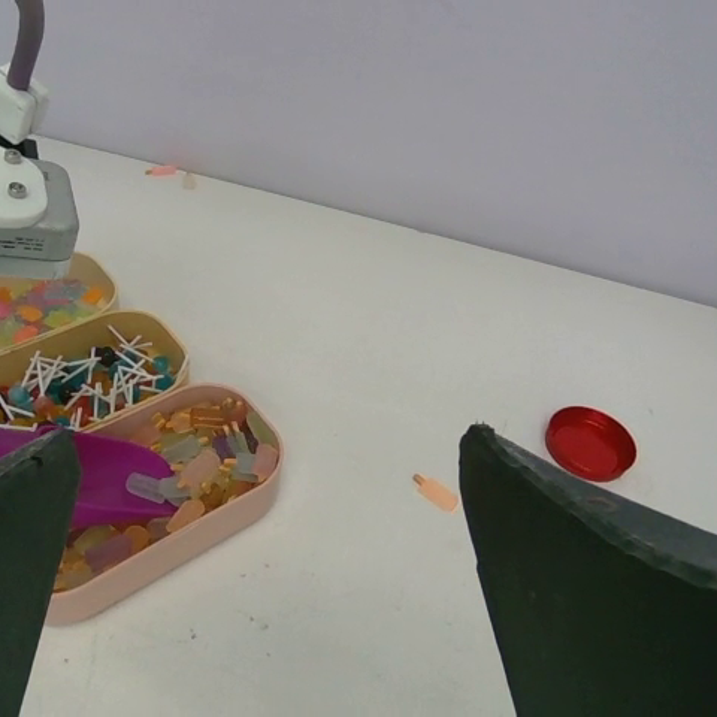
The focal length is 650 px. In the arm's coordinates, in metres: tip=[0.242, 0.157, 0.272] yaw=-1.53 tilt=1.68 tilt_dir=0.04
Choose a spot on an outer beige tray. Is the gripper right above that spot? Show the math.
Outer beige tray: pixel (75, 604)
Spot straight below the gripper: below the image
Offset right in the image ≈ -0.101 m
Offset up in the image ≈ 0.070 m
Image right, in the arm's axes = (cos(yaw), sin(yaw)) = (cos(-1.53), sin(-1.53)) = (0.041, -0.999)
Image up, in the arm's axes = (-sin(yaw), cos(yaw)) = (0.999, 0.041)
Move = offset right × image right + offset up × image up = -0.101 × (0.041, -0.999) + 0.070 × (0.999, 0.041) = (0.066, 0.104) m
Target = tip + move = (0.242, 0.157) + (0.066, 0.104) = (0.308, 0.261) m
Distance to move = √(0.066² + 0.104²) = 0.123 m
Lined up (within 0.02 m)? 0.123 ≥ 0.02, so no
